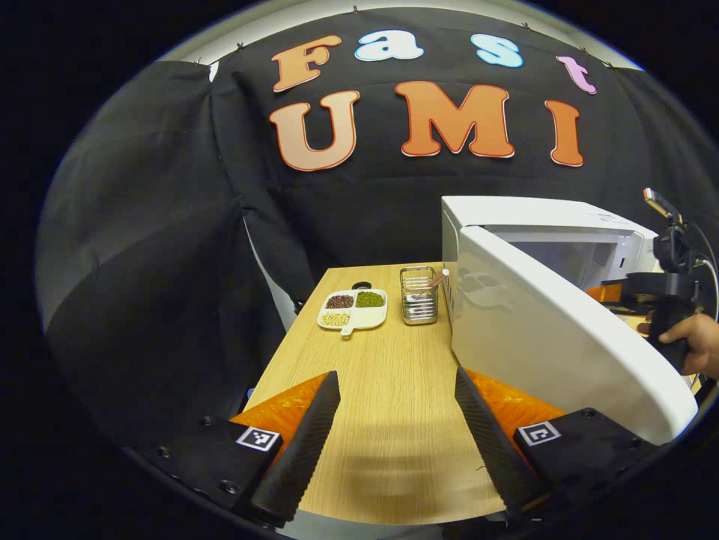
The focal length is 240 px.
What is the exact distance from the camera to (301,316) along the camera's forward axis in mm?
567

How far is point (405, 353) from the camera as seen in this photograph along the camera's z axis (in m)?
0.411

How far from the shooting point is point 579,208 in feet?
1.126

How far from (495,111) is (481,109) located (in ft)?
0.151

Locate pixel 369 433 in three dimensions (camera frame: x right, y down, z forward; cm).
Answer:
(0.5, 26.0, 26.3)

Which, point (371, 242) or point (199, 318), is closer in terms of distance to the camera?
point (199, 318)

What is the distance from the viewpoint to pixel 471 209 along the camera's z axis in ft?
1.192

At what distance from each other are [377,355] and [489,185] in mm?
665

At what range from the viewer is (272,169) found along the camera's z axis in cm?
77.9

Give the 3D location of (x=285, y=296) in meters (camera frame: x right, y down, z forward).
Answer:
(-0.338, 0.135, 1.050)

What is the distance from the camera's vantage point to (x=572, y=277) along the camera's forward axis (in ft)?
1.191

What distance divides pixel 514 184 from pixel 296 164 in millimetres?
741

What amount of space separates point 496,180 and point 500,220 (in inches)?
19.33

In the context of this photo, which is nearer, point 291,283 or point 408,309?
point 408,309

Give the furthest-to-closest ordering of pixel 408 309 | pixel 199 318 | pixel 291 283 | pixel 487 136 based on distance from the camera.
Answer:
1. pixel 291 283
2. pixel 199 318
3. pixel 487 136
4. pixel 408 309

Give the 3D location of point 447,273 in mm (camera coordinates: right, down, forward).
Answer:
(153, 6, 398)

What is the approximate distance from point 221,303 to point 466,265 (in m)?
0.783

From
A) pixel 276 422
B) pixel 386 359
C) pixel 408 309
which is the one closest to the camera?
pixel 276 422

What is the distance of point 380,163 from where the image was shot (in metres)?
0.684

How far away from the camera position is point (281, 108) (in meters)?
0.617

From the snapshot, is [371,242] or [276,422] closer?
[276,422]

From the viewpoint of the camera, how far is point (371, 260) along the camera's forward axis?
2.922 ft

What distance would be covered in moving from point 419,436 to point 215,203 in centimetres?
90.2
